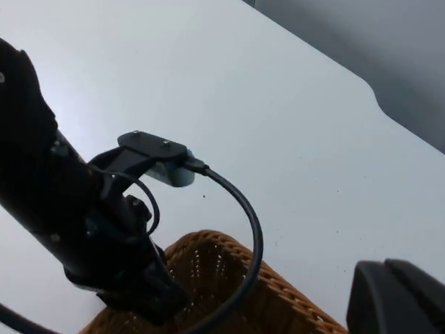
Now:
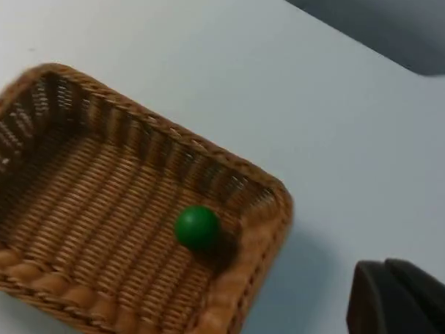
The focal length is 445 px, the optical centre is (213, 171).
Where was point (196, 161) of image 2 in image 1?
out of view
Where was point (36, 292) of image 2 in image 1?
out of view
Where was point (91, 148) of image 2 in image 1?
[234, 328]
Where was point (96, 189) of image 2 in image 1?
out of view
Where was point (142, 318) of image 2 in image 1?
out of view
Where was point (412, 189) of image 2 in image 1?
out of view
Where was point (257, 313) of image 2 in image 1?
out of view
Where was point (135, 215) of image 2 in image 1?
out of view
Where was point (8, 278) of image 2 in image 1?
out of view
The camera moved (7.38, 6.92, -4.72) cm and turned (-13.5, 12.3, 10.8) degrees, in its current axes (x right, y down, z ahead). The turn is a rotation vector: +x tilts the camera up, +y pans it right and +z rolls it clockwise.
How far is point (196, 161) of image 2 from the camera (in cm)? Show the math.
Match in image 1: out of view, so can't triangulate
Depth ≈ 44.1 cm
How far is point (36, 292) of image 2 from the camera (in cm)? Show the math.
Match in image 1: out of view, so can't triangulate
Depth ≈ 34.6 cm
